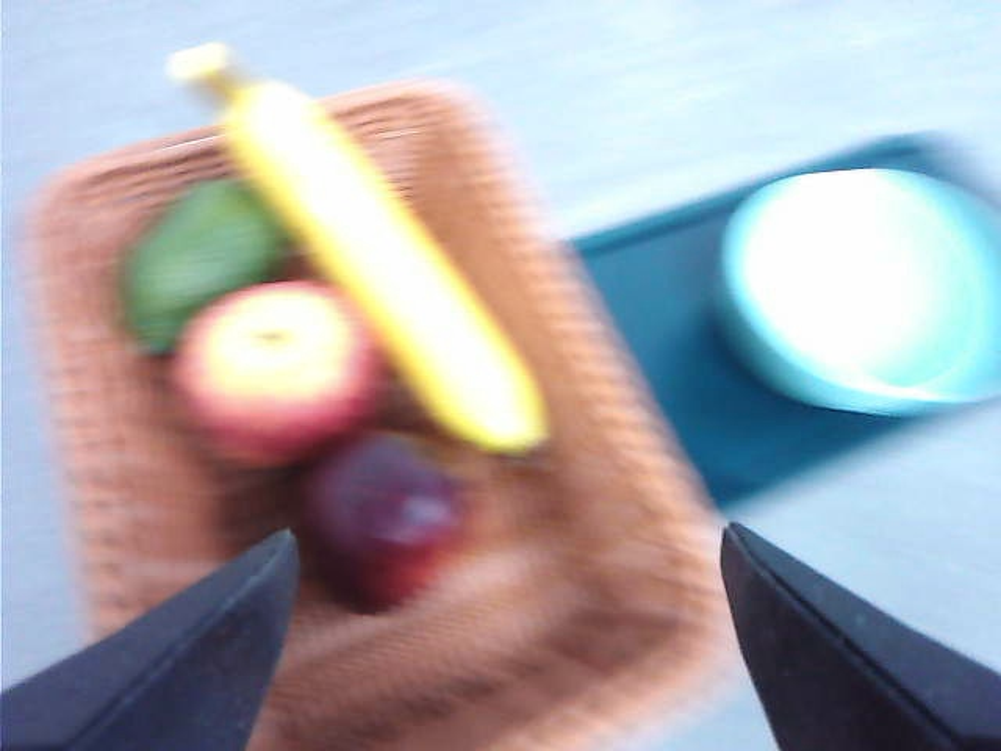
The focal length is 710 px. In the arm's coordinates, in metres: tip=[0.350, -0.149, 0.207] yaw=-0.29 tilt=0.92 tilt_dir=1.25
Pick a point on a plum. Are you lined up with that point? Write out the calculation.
Plum: pixel (382, 515)
Spot straight below the gripper: (499, 693)
Offset right in the image ≈ -0.040 m
Offset up in the image ≈ 0.047 m
Image right, in the arm's axes = (cos(yaw), sin(yaw)) = (cos(-0.29), sin(-0.29)) = (0.958, -0.286)
Image up, in the arm's axes = (-sin(yaw), cos(yaw)) = (0.286, 0.958)
Move = offset right × image right + offset up × image up = -0.040 × (0.958, -0.286) + 0.047 × (0.286, 0.958) = (-0.025, 0.056) m
Goal = tip + move = (0.350, -0.149) + (-0.025, 0.056) = (0.325, -0.093) m
Length of the move = √((-0.025)² + 0.056²) = 0.061 m
Lined up (within 0.02 m)? 0.061 ≥ 0.02, so no
